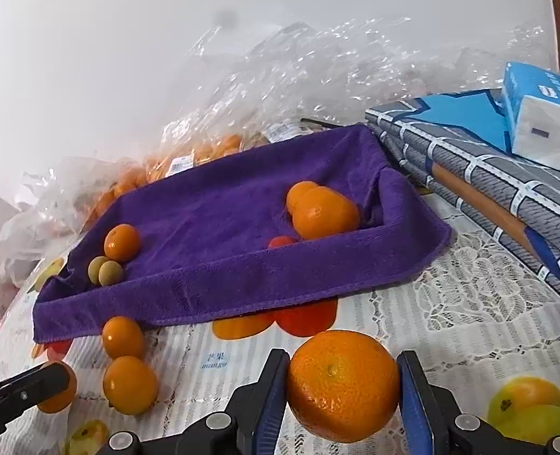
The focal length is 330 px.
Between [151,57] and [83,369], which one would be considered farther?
[151,57]

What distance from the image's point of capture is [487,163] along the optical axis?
178 millimetres

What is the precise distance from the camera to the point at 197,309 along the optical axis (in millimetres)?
208

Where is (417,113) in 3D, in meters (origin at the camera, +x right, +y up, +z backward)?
(0.127, 0.114, -0.289)

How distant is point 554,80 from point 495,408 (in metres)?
0.300

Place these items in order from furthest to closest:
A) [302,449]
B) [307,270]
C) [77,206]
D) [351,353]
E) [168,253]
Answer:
[77,206] → [168,253] → [307,270] → [302,449] → [351,353]

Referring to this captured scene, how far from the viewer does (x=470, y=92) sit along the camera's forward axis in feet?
1.064

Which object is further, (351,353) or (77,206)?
(77,206)

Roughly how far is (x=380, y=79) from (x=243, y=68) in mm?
204

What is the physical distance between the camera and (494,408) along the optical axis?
10.2 centimetres

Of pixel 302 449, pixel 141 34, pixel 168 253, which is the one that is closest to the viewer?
pixel 302 449

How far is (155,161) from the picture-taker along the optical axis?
1.664ft

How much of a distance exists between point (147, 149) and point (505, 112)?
1.817ft

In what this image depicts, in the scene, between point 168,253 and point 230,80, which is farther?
point 230,80

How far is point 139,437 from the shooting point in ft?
0.494

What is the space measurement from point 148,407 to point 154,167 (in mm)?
409

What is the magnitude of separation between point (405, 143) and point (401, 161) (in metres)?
0.021

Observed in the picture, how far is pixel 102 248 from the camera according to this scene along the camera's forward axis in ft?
1.165

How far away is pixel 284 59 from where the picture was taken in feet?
1.481

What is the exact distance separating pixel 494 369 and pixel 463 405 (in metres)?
0.024

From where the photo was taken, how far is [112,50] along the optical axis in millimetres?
479

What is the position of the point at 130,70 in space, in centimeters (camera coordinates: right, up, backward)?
(-27.2, 28.1, -49.8)

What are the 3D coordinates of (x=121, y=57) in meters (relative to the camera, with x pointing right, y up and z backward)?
(-0.292, 0.306, -0.486)
